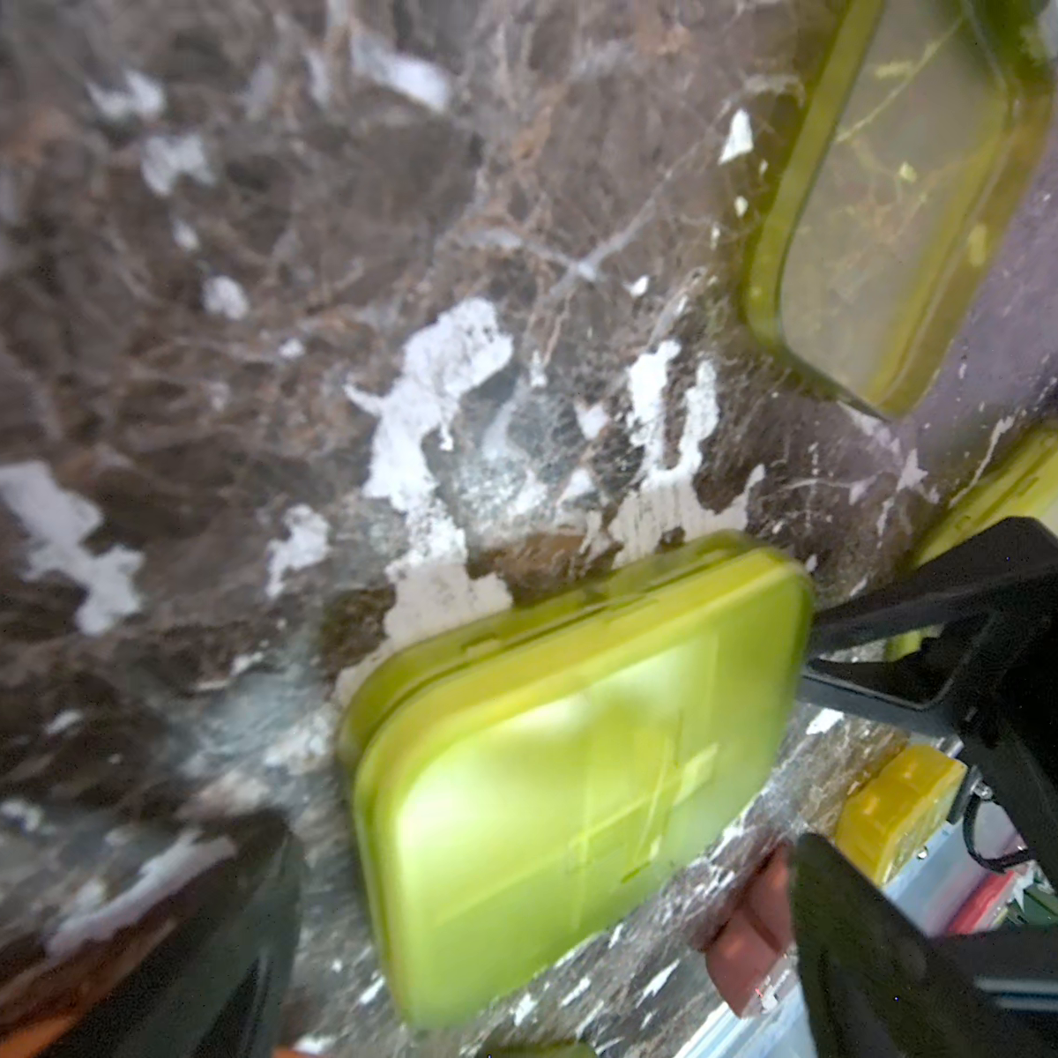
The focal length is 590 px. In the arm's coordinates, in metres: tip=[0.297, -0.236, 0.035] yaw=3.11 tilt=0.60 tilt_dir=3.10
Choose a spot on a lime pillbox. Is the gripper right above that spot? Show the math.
Lime pillbox: at (570, 778)
Spot straight below the gripper: (536, 850)
Offset right in the image ≈ 0.007 m
Offset up in the image ≈ 0.010 m
Image right, in the arm's axes = (cos(yaw), sin(yaw)) = (cos(3.11), sin(3.11)) = (-1.000, 0.032)
Image up, in the arm's axes = (-sin(yaw), cos(yaw)) = (-0.032, -1.000)
Move = offset right · image right + offset up · image up = 0.007 · (-1.000, 0.032) + 0.010 · (-0.032, -1.000) = (-0.007, -0.010) m
Target = tip + move = (0.297, -0.236) + (-0.007, -0.010) = (0.290, -0.246) m
Distance to move = √((-0.007)² + (-0.010)²) = 0.012 m
Lined up (within 0.02 m)? 0.012 < 0.02, so yes
